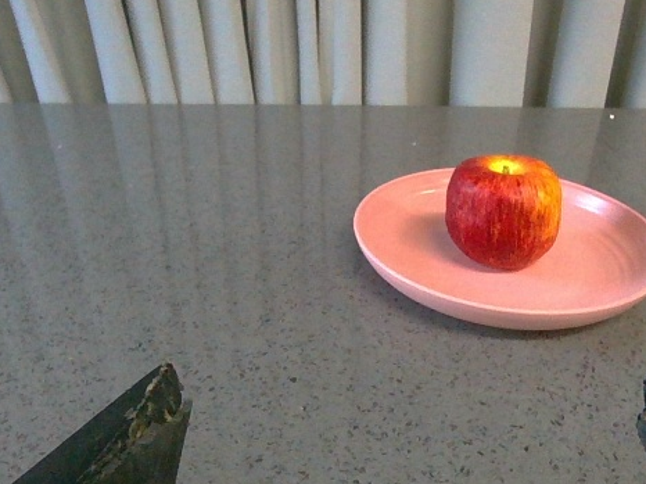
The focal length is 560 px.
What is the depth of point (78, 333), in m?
0.301
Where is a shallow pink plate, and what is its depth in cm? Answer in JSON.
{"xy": [607, 260], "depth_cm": 35.4}
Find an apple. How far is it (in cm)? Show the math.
Pixel: (502, 197)
Edge pixels: (447, 207), (560, 216)
Apparent size = sqrt((560 - 447)^2 + (216 - 207)^2) = 113 px
True size: about 6.6 cm
Depth = focal length * true size / apparent size = 560 * 6.6 / 113 = 32.7 cm
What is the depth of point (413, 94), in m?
0.736
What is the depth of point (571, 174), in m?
0.521
